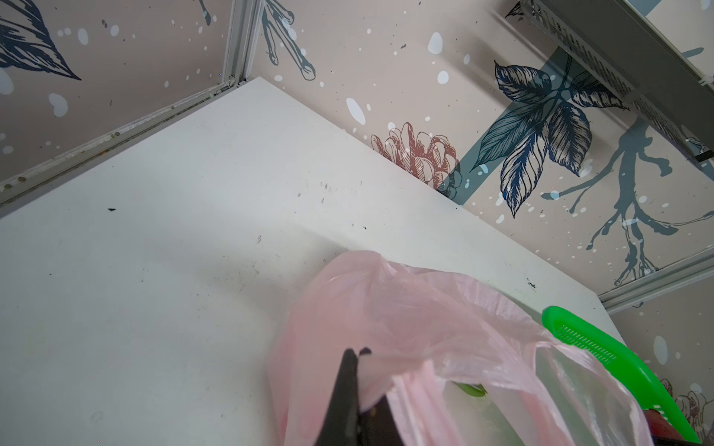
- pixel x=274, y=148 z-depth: 0.445 m
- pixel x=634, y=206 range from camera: 0.618 m
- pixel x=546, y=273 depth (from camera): 0.682 m
